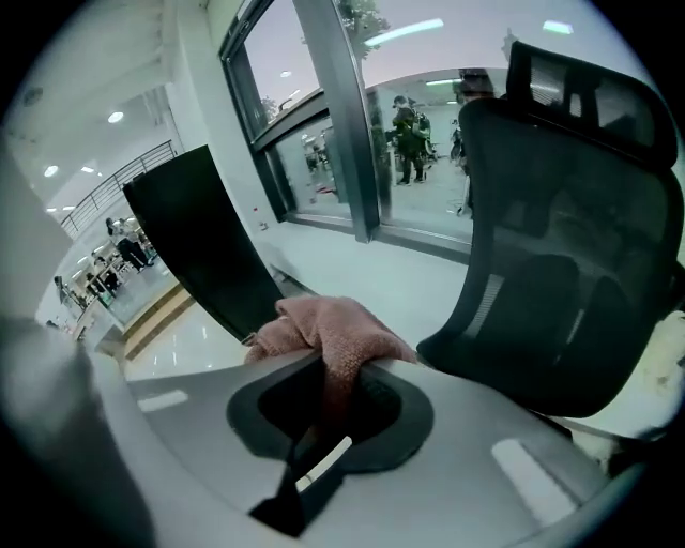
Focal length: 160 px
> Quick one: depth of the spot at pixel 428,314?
0.457 metres
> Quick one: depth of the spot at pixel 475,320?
0.225 metres
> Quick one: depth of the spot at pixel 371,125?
0.514 metres
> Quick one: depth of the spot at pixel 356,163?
0.588 metres
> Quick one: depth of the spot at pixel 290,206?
1.416 metres
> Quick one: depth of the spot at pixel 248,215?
1.218 metres
